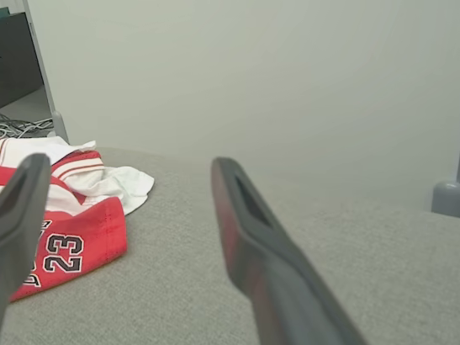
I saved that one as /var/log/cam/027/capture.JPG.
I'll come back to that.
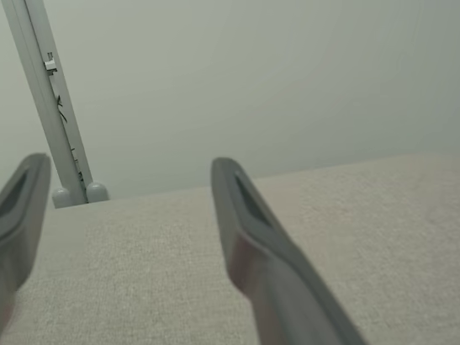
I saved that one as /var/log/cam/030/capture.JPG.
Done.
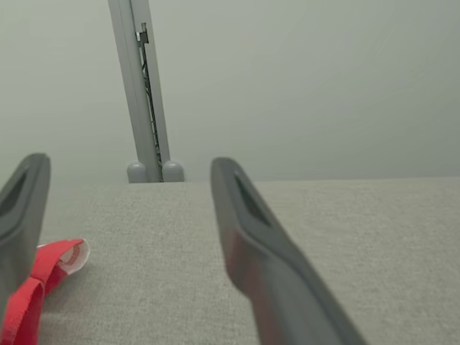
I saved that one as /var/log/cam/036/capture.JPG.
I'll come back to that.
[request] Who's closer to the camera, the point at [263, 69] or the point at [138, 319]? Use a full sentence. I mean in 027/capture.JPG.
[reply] When the point at [263, 69] and the point at [138, 319] are compared by distance to the camera, the closer is the point at [138, 319].
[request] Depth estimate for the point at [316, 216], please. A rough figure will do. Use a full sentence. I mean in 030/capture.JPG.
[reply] The z-distance from the camera to the point at [316, 216] is 39cm.
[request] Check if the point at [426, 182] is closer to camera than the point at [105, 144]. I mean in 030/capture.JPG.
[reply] yes
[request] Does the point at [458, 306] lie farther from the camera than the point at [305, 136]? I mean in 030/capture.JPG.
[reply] no
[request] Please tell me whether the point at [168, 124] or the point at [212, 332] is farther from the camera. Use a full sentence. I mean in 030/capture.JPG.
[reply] Measured from the camera, the farther of the point at [168, 124] and the point at [212, 332] is the point at [168, 124].
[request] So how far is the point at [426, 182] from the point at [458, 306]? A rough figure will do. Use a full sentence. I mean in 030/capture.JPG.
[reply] The Euclidean distance from the point at [426, 182] to the point at [458, 306] measures 17cm.
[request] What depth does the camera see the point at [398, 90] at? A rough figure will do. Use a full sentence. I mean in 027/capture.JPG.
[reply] The distance from the camera to the point at [398, 90] is 65cm.
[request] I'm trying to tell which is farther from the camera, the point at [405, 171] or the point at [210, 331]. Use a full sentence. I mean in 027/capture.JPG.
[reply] Comparing how far the point at [405, 171] and the point at [210, 331] are from the camera, the farther is the point at [405, 171].
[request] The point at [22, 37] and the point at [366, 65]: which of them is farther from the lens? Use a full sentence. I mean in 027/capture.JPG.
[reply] Between the point at [22, 37] and the point at [366, 65], the object deeper in the scene is the point at [22, 37].
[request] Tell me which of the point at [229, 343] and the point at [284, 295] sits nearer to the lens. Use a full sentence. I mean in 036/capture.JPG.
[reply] Between the point at [229, 343] and the point at [284, 295], the one that comes first in depth is the point at [284, 295].
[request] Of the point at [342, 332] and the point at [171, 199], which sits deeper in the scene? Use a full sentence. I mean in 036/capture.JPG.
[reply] Of the point at [342, 332] and the point at [171, 199], the more distant from the viewpoint is the point at [171, 199].
